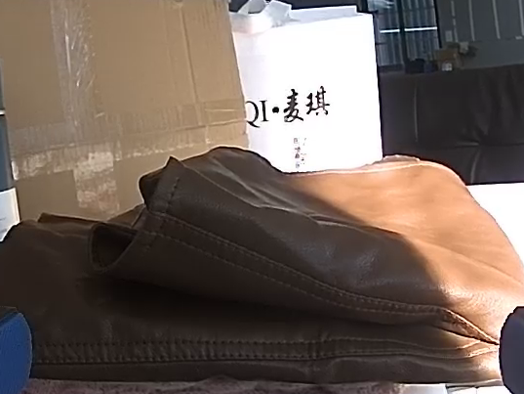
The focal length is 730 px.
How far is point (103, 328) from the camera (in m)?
0.27
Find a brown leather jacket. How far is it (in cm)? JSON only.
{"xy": [244, 271], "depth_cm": 26.1}
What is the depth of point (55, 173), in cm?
61.5
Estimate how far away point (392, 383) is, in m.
0.28
